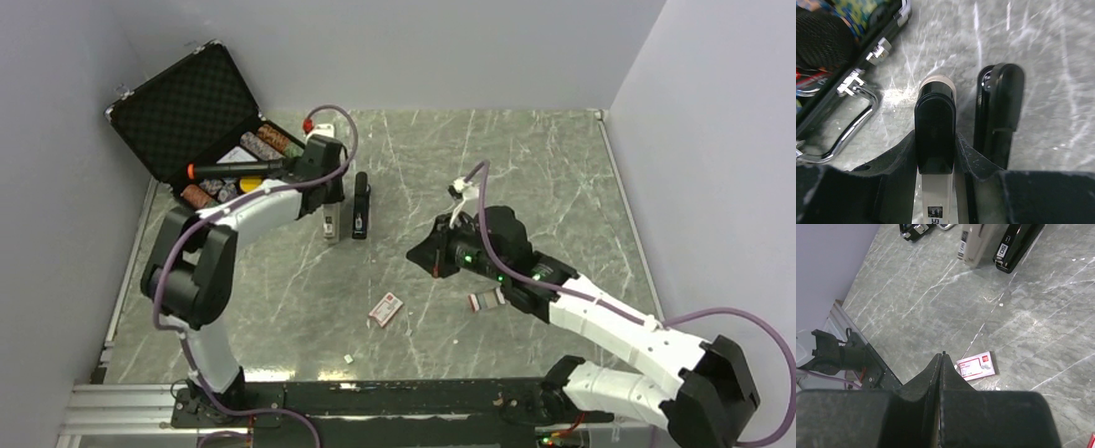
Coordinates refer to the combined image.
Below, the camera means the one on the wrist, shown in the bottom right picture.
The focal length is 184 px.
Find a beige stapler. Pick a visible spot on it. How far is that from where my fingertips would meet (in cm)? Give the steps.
Where the fingertips would meet: at (942, 357), depth ≈ 14.9 cm
Beige stapler: at (975, 242), depth ≈ 30.8 cm
Ahead = object depth - fingertip depth = 30.8 - 14.9 = 15.9 cm
Right of the fingertips ≈ 5.1 cm
Down from the fingertips ≈ -17.5 cm
Distance = √(ahead² + right² + down²) = √(15.9² + 5.1² + (-17.5)²) = 24.2 cm
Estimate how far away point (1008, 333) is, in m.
0.30
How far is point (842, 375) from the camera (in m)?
0.56
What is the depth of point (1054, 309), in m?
0.27
